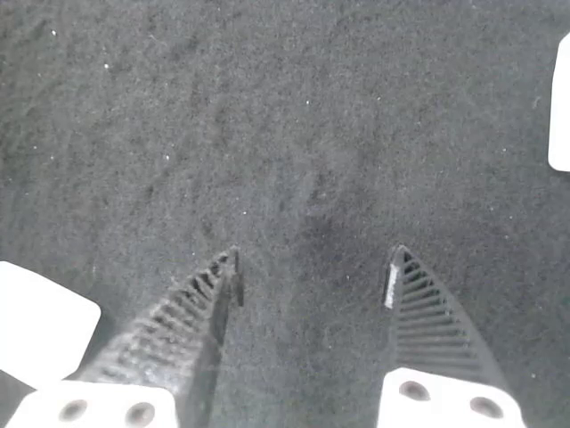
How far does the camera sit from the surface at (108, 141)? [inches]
About 6.4 inches.
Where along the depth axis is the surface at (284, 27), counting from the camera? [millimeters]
About 157 millimeters.
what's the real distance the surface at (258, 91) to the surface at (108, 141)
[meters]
About 0.064 meters.
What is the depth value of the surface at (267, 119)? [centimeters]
About 15.6 centimeters.
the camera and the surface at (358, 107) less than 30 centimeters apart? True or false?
True.
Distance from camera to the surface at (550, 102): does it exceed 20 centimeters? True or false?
False.
